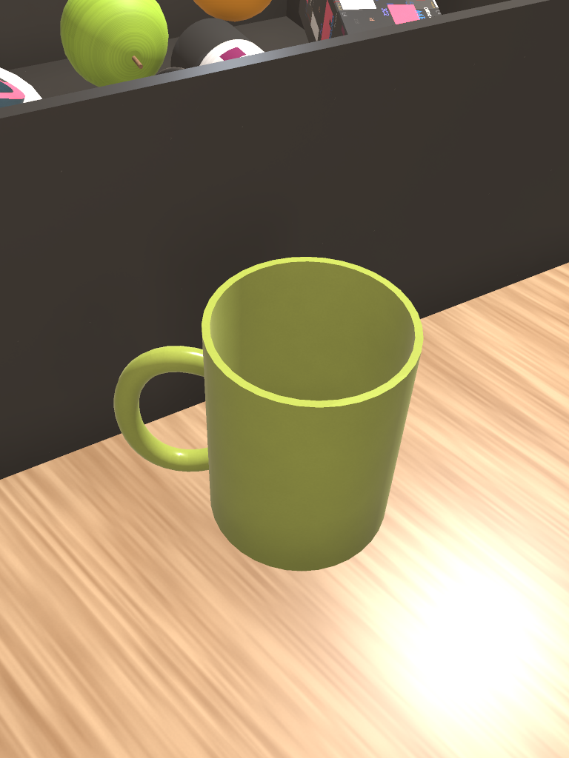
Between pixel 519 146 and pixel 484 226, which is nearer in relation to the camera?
pixel 519 146

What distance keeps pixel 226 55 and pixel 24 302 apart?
0.307 m

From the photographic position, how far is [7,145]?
0.263 meters

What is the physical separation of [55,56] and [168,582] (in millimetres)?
491

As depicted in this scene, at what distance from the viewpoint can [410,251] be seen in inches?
16.05

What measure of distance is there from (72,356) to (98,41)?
202 millimetres

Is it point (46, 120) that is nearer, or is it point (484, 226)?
point (46, 120)

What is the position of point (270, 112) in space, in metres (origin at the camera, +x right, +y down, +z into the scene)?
(-0.005, -0.103, 0.308)

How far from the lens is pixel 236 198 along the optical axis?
327 mm

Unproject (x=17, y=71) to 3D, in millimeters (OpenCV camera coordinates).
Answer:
(-214, -246, 637)

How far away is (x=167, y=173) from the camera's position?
302 millimetres

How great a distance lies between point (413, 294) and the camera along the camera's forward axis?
1.421 feet

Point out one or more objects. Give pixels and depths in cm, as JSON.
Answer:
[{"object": "mug", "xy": [285, 448], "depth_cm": 28.0}]

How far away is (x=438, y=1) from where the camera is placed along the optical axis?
0.550m

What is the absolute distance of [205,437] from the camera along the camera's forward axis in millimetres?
387

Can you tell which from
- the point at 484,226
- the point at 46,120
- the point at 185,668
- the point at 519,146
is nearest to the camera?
the point at 46,120

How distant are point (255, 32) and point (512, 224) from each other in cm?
37.9

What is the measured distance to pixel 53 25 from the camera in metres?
0.633
